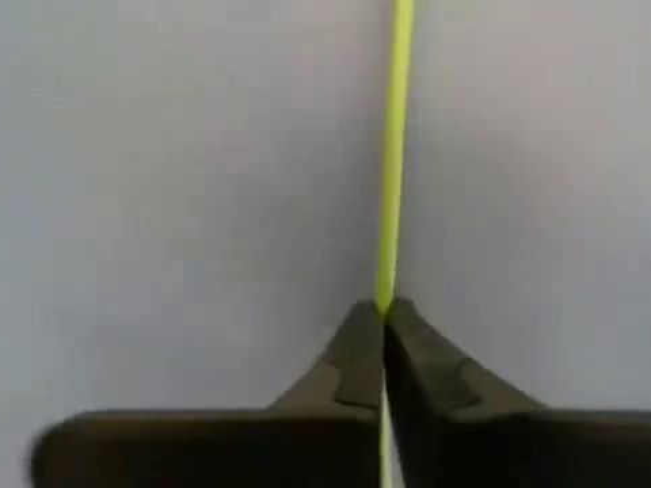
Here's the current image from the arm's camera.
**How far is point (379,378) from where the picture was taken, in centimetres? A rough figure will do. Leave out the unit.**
7

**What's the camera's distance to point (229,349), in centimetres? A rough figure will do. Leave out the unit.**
12

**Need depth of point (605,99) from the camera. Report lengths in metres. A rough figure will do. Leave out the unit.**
0.09

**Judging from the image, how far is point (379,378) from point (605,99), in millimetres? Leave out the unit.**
71

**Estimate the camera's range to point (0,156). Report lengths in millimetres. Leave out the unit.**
113

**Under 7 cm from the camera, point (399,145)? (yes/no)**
no

